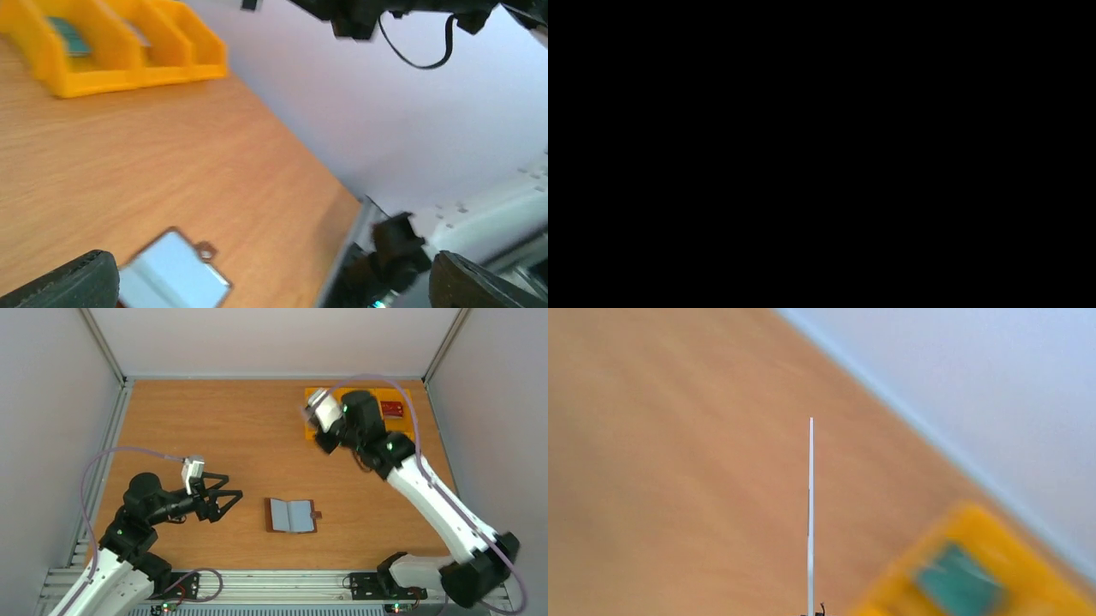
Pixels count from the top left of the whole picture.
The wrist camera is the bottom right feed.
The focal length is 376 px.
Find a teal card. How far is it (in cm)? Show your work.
Pixel: (961, 585)
Edges: (931, 560), (991, 615)
Apparent size = √((991 − 931)² + (615 − 560)²) = 81 px
True size ≈ 8.6 cm
Depth = focal length × true size / apparent size = 376 × 8.6 / 81 = 39.9 cm
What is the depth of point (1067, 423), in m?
0.428
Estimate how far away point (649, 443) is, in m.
0.437
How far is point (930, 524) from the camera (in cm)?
47.3
